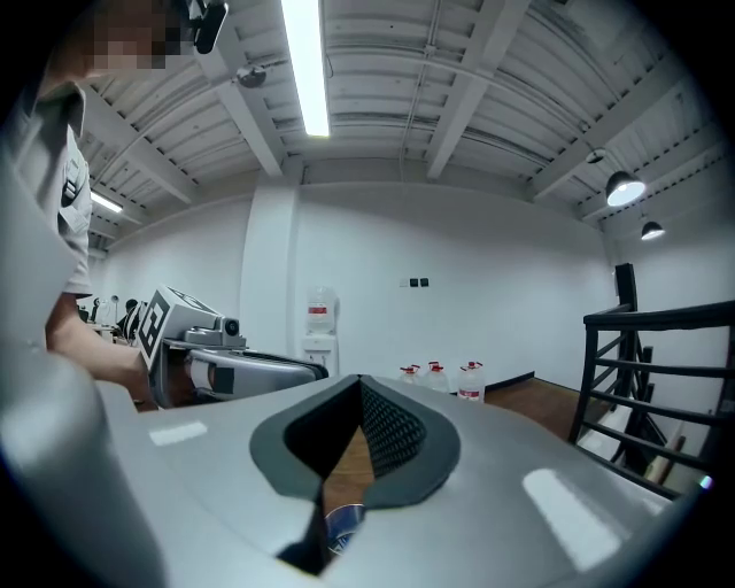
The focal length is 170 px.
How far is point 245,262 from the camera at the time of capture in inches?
63.61

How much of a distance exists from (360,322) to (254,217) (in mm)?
1651

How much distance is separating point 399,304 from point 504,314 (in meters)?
1.391

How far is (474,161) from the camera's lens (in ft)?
5.923

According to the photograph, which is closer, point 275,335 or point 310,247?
point 275,335

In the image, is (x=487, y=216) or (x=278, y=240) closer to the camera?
(x=278, y=240)

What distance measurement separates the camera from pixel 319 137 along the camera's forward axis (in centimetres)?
157.3

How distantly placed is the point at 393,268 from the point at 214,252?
2297 mm

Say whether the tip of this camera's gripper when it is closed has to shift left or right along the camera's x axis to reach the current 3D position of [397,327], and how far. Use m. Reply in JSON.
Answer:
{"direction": "right", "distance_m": 0.384}

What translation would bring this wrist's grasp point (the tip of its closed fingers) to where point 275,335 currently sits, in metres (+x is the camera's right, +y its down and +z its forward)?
(-0.825, 0.377, 1.428)

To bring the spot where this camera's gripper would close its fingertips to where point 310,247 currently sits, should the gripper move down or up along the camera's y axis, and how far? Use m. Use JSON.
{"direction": "up", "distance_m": 0.541}

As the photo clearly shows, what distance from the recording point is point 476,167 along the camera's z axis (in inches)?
75.15

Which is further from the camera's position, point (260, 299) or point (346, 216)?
point (346, 216)

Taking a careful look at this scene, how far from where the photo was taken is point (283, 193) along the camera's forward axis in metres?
1.716

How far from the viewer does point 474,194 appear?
193.5cm

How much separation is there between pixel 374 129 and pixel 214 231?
7.854 ft

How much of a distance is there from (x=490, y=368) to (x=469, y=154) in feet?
8.974

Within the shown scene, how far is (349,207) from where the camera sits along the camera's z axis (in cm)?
191.1

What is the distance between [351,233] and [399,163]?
117.6cm

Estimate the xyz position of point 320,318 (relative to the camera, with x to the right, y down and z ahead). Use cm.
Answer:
(-38.1, 25.7, 157.4)

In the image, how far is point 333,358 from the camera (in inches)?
58.12

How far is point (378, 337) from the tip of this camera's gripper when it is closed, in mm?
1729

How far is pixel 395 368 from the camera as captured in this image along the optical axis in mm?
1732

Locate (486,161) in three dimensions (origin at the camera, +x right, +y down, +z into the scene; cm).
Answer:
(171.9, -179.6, 176.1)

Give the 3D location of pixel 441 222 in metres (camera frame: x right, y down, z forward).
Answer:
(0.956, -0.829, 1.903)
